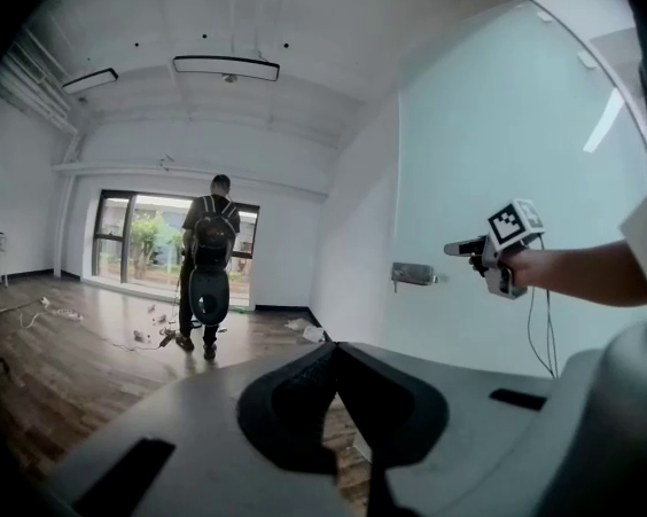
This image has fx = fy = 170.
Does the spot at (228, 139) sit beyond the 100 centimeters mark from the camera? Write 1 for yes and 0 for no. 1
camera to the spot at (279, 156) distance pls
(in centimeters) 260
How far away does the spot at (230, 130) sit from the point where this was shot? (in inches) 91
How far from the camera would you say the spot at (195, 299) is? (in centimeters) 121
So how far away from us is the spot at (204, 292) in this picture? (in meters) 1.24
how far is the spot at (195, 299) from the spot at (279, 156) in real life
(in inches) 98
